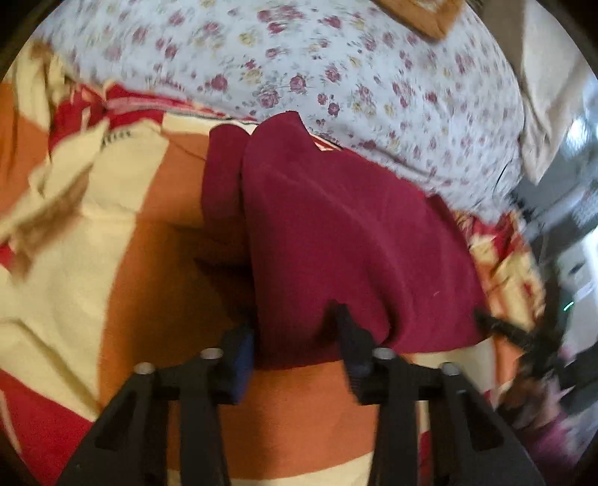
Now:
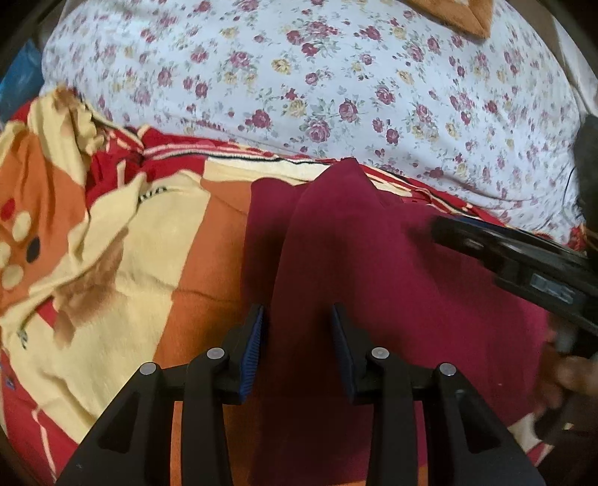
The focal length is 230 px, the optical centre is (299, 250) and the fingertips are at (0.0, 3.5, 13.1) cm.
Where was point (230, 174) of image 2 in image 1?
[187, 126]
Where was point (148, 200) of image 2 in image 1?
[112, 143]
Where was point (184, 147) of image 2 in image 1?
[144, 102]
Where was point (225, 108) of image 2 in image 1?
[189, 69]
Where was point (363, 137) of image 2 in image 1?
[307, 107]
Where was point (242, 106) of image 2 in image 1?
[204, 69]
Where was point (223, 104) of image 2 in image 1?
[188, 66]
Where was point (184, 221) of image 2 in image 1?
[145, 161]
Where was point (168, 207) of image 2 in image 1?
[131, 149]
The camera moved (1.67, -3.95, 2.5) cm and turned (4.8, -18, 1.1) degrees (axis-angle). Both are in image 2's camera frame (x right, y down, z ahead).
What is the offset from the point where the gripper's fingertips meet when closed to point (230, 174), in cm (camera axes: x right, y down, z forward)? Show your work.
Match in image 1: (187, 126)
Lens distortion: too large to triangulate
Estimated depth: about 24.4 cm
Right of the camera: about -7.8 cm
Down from the camera: about -8.8 cm
From the fingertips = (right, down, depth) - fingertips = (-7.8, -8.8, 24.4) - (0.0, 3.5, 13.1) = (-7.8, -12.3, 11.3) cm
Is that point where the fingertips would close? no
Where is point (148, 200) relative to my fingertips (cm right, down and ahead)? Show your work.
Match in image 1: (112, 143)
Lens distortion: too large to triangulate
Estimated depth: about 18.6 cm
Right of the camera: about -14.7 cm
Down from the camera: about -4.9 cm
From the fingertips = (right, down, depth) - fingertips = (-14.7, -4.9, 18.6) - (0.0, 3.5, 13.1) = (-14.7, -8.4, 5.5) cm
Is that point where the fingertips would close? no
